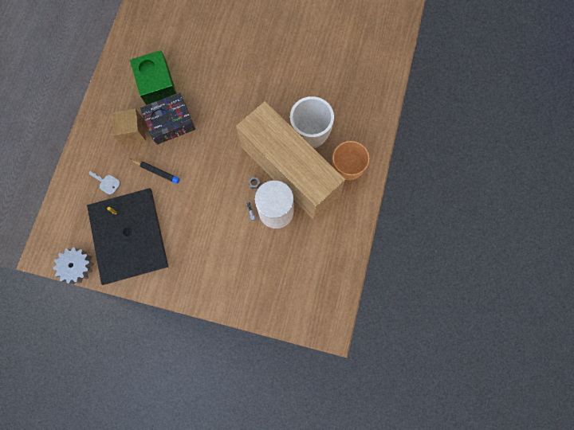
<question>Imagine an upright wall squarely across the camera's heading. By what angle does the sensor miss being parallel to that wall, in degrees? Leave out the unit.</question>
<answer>76</answer>
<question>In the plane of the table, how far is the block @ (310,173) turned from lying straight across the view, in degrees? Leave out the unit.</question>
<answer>47</answer>
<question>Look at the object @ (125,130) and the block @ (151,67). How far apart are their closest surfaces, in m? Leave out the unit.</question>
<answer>0.025</answer>
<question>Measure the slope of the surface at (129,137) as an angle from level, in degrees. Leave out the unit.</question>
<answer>90</answer>
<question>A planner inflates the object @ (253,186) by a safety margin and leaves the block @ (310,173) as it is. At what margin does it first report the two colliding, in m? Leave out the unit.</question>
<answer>0.017</answer>
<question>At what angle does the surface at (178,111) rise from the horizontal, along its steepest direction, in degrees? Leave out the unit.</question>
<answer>0</answer>
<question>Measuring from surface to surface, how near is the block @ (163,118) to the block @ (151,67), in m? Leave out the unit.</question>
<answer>0.012</answer>
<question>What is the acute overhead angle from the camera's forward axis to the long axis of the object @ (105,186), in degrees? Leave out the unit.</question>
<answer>54</answer>
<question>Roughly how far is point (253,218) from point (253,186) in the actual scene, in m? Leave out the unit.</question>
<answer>0.051</answer>
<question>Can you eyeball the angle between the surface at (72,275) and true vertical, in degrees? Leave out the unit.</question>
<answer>90</answer>
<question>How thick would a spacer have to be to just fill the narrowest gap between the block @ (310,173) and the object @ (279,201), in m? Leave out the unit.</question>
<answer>0.005</answer>
